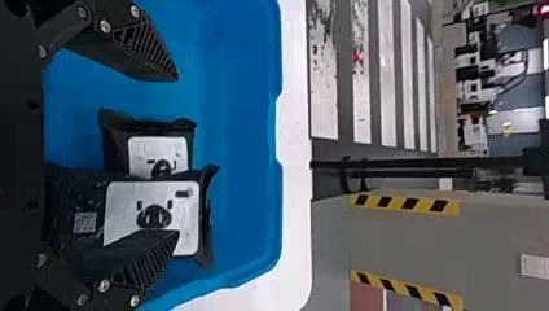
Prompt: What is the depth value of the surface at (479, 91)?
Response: 6.20 metres

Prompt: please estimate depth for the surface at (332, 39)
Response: 2.28 metres

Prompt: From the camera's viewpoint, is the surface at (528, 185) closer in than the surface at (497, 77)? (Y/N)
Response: Y

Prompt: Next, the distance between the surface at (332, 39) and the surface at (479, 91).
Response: 5.65 metres

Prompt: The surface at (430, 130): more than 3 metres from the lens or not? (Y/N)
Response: Y

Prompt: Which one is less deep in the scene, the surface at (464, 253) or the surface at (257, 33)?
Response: the surface at (257, 33)

